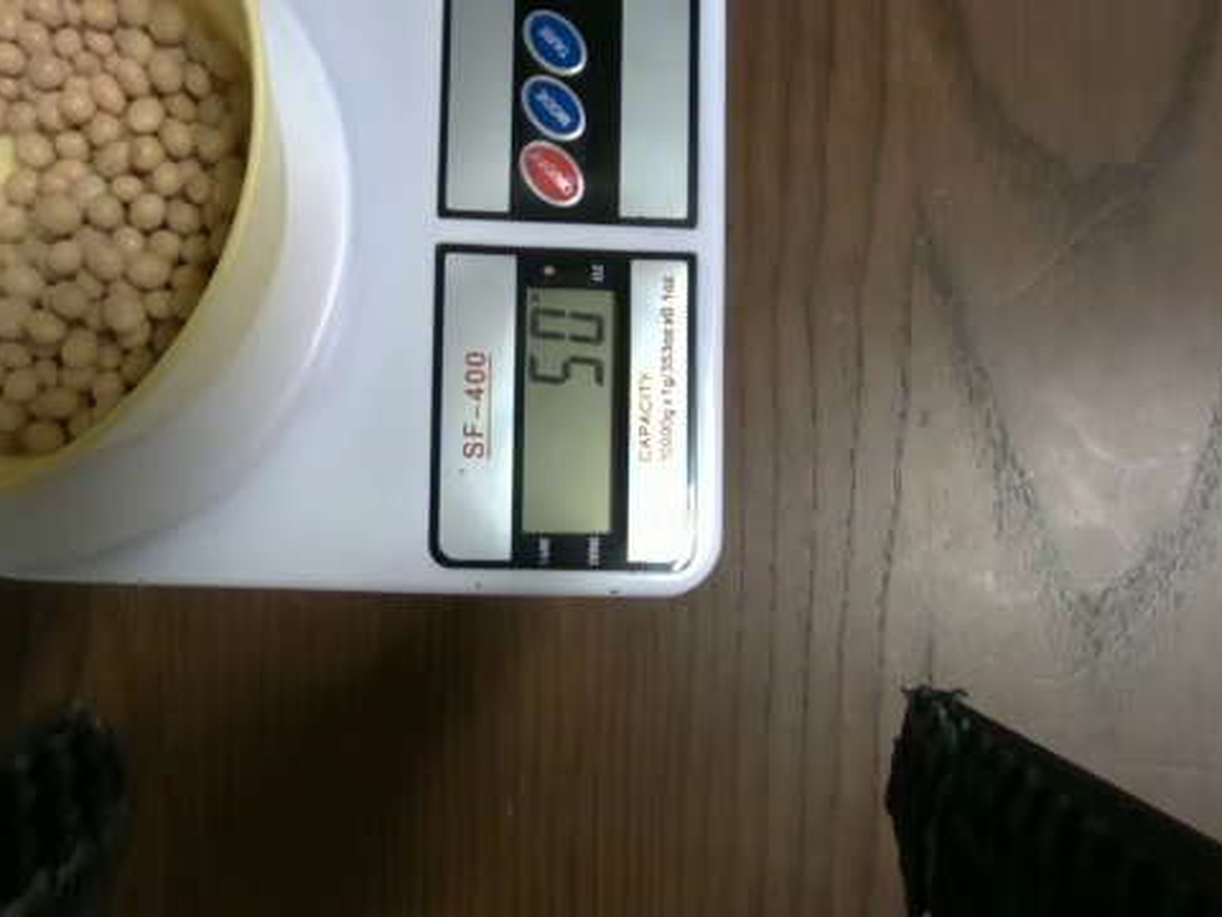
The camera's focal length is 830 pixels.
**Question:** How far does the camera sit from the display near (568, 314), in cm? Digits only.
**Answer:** 17.6

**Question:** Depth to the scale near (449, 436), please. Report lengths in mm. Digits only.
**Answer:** 174

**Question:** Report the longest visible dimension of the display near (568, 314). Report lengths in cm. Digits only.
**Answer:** 5.2

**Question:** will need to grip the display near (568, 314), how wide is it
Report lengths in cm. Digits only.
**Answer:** 1.8

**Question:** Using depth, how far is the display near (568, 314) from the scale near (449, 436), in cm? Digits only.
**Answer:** 3.6

